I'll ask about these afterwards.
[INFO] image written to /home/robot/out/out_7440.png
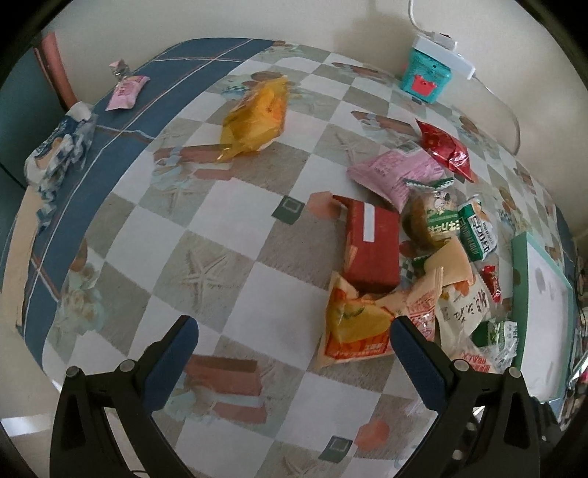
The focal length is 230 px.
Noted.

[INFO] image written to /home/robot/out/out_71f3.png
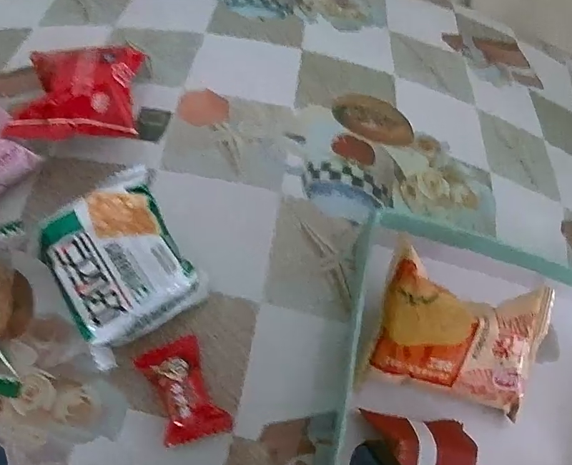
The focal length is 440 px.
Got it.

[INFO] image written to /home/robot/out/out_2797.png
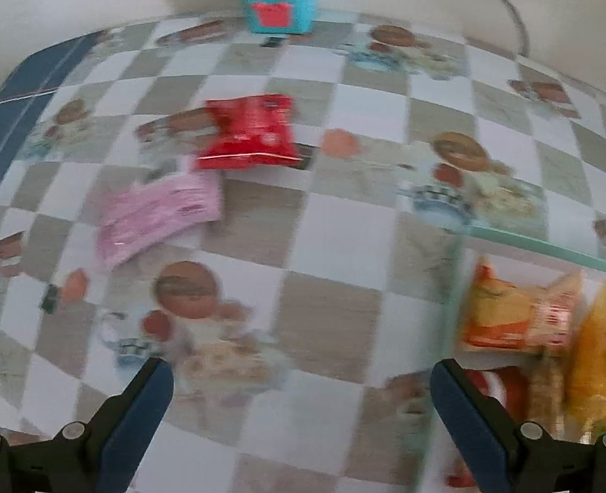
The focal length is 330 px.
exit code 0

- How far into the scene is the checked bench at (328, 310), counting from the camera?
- 0.205m
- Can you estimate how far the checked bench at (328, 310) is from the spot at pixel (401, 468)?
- 0.115m
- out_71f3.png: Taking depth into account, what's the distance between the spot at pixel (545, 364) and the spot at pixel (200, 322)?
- 0.195m
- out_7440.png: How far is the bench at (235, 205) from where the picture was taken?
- 0.183m
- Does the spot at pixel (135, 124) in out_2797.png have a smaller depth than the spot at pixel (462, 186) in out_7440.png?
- No
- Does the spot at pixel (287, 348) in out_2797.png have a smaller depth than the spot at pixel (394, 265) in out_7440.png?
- No
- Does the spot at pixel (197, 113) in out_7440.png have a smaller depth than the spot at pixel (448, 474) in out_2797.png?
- No
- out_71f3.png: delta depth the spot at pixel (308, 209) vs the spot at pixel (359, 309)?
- 0.052m
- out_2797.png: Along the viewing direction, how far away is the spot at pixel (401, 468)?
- 0.164m
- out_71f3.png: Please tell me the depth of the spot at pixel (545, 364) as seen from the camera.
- 0.214m
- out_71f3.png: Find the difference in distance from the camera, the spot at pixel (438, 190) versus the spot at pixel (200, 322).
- 0.061m
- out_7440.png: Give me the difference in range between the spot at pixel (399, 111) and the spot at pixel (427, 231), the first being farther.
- 0.093m
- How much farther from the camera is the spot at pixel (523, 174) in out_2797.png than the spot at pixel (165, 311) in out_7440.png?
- 0.087m
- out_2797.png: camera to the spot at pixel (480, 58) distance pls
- 0.294m
